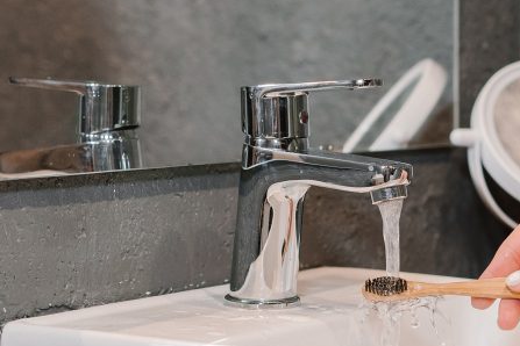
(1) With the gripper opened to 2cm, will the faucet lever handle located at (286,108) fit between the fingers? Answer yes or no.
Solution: No
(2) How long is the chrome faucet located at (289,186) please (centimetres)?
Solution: 16.0cm
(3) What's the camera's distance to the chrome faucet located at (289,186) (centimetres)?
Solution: 114.0cm
